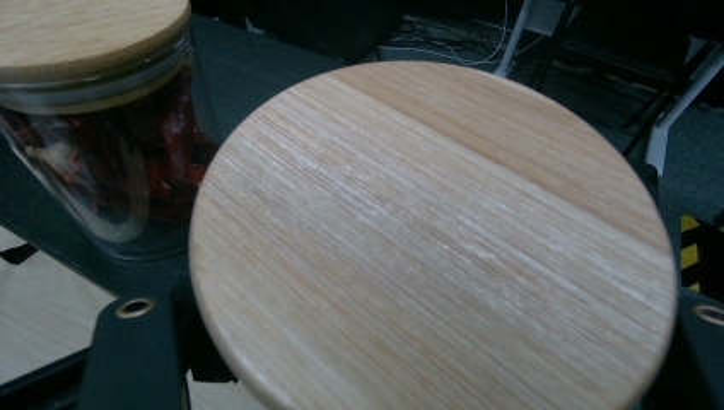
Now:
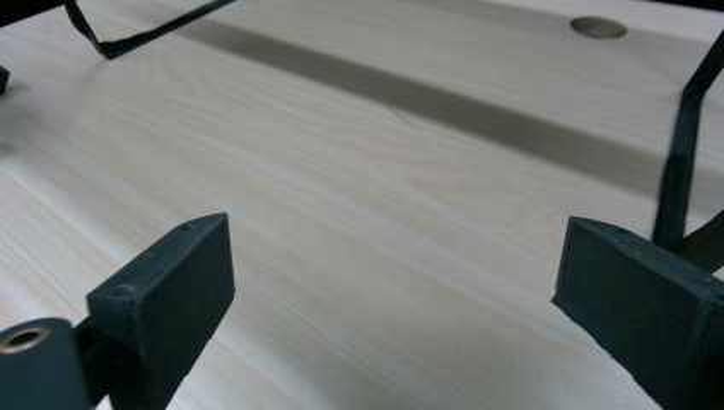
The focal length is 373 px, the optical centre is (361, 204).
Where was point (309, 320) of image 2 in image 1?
out of view
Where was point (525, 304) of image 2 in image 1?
out of view
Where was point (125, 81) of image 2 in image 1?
[32, 297]
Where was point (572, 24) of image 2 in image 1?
hidden
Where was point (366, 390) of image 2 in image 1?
out of view
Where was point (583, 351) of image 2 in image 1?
out of view
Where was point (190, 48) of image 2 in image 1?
hidden
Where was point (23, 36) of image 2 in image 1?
out of view
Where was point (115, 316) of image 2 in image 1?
on the gripper
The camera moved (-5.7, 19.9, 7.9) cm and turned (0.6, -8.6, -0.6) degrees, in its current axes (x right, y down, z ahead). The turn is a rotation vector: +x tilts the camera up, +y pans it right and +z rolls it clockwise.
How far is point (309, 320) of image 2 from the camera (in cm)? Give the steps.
In image 1: out of view, so can't triangulate
Depth by eye: about 17.4 cm
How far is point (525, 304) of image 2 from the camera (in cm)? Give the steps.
In image 1: out of view, so can't triangulate
Depth by eye: about 17.4 cm
